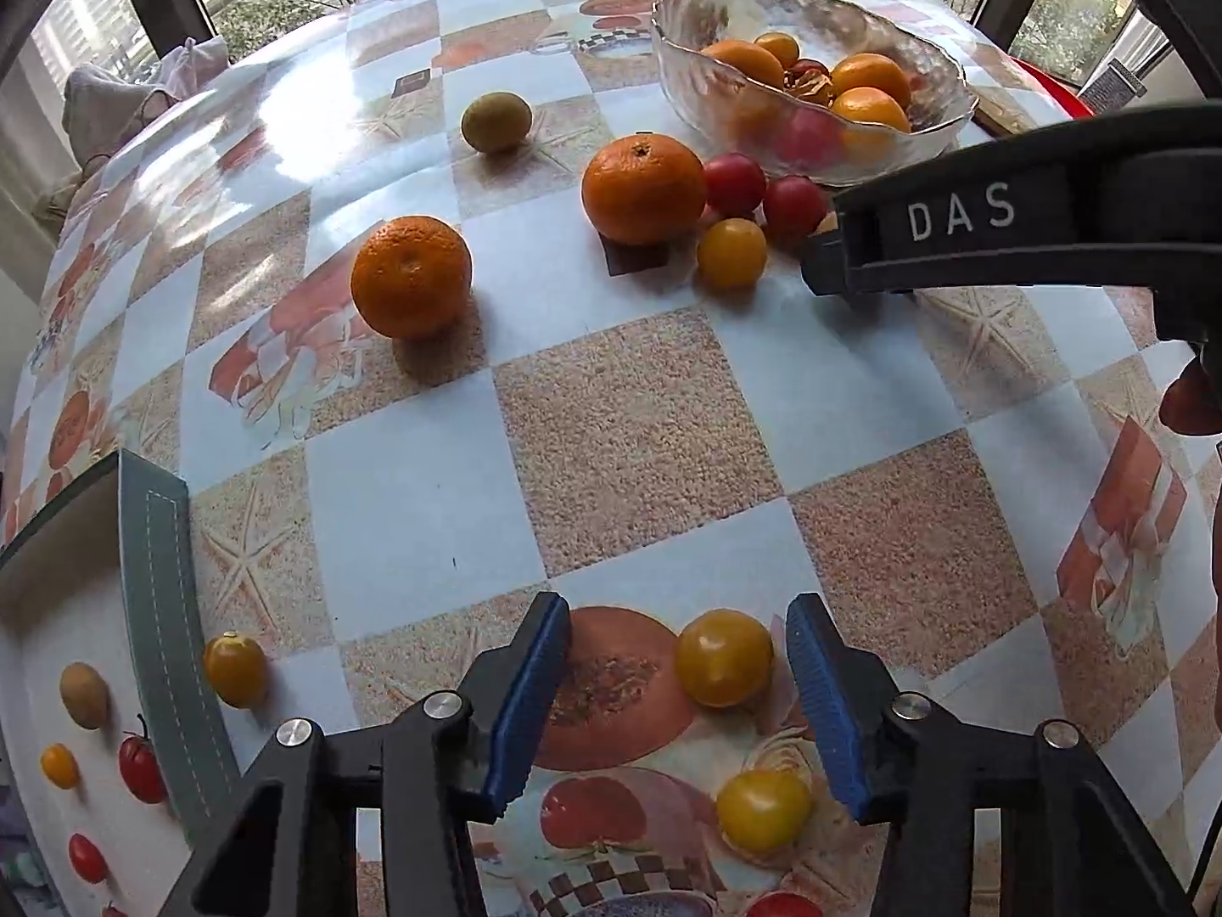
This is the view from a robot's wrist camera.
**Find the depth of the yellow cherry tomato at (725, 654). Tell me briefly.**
About 4 inches from the camera.

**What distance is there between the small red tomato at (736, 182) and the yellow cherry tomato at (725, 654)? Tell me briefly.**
About 5 inches apart.

